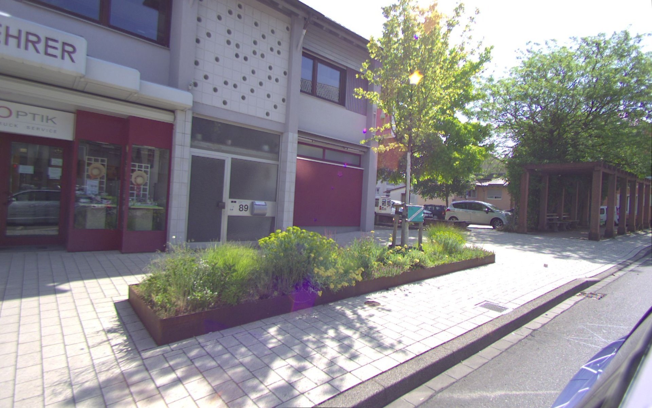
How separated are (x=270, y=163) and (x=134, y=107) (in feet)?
10.0

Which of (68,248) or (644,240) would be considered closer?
(68,248)

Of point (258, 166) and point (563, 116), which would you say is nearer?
point (258, 166)

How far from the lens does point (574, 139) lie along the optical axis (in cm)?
1764

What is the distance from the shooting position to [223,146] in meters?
7.81

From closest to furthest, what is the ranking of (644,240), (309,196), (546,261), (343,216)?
(546,261), (309,196), (343,216), (644,240)

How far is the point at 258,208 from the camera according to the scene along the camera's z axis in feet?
27.7

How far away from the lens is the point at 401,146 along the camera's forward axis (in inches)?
591

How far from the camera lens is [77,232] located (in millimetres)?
6277

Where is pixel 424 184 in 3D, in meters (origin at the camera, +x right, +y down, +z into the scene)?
(10.11, -1.50, 32.99)

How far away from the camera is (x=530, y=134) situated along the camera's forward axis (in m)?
17.6

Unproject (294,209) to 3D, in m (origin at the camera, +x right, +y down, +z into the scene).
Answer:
(-0.79, 0.26, 9.75)

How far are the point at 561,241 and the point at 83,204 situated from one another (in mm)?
14063

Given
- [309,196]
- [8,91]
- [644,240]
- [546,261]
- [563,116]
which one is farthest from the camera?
[563,116]

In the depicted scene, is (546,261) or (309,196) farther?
(309,196)

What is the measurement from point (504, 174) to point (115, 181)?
1533 cm

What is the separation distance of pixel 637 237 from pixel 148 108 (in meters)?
18.4

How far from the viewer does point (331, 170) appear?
1066cm

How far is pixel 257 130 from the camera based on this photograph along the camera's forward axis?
8426mm

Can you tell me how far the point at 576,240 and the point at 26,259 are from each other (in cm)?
1548

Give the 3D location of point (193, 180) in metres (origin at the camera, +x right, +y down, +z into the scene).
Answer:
(-2.78, -0.40, 7.32)

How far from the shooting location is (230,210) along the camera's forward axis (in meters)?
7.95

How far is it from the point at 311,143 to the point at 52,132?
620cm
